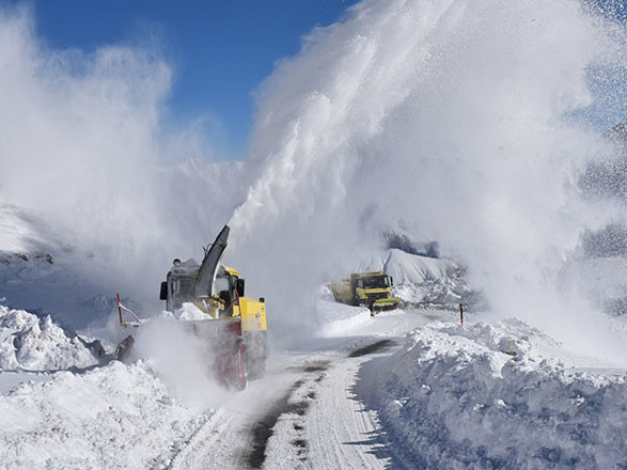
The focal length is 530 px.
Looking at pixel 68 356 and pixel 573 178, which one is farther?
pixel 573 178

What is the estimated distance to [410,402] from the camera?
9.16 m

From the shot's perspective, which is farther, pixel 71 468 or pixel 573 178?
pixel 573 178

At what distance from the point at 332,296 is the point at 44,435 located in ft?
133

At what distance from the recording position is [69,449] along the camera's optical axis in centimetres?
599

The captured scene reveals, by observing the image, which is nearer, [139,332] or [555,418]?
[555,418]

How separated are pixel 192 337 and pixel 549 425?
6.95 meters

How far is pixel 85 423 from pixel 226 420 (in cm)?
248

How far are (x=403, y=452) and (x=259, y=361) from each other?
21.7 ft

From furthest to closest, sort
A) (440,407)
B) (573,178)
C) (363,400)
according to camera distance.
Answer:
(573,178) > (363,400) > (440,407)

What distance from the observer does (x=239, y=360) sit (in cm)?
1091

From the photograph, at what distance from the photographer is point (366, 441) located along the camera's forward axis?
7.54m

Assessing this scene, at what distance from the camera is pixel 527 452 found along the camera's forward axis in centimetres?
578

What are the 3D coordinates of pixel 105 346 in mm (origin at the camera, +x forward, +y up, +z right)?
(14310, -3049, -5691)

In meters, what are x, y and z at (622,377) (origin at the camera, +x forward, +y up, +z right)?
(6.35, -1.69, 3.64)

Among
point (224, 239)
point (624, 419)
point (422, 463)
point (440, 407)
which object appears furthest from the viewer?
point (224, 239)

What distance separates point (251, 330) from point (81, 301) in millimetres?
9519

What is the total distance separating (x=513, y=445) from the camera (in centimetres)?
605

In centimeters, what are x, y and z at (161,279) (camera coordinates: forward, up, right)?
(2445, -207, -707)

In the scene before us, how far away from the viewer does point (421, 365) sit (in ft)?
35.3

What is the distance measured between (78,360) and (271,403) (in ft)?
15.7

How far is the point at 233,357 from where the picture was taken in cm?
1080

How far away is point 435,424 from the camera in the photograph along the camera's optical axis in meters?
7.62
